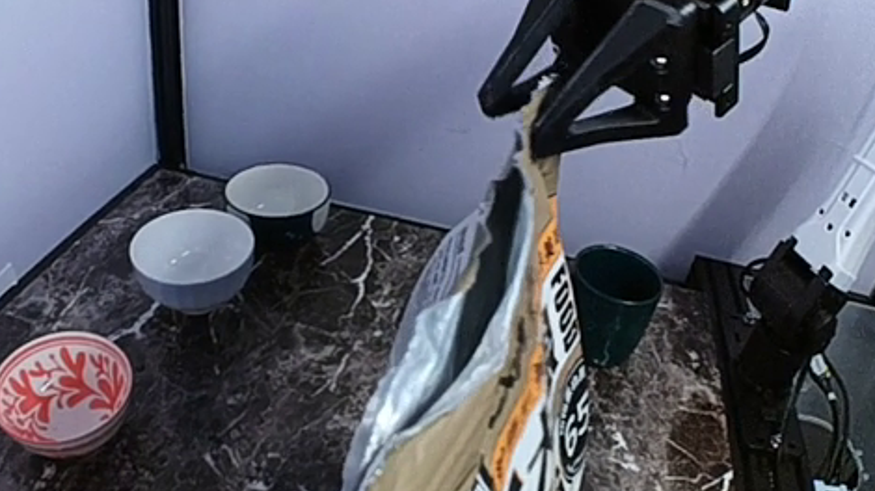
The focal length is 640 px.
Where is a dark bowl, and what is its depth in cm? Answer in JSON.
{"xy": [282, 199], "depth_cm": 68.0}
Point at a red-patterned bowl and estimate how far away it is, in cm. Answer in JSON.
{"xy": [62, 389], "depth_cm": 47.5}
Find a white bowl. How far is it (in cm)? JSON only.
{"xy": [190, 255], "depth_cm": 60.5}
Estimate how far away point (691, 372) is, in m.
0.564
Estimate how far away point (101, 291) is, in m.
0.612
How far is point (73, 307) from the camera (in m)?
0.587
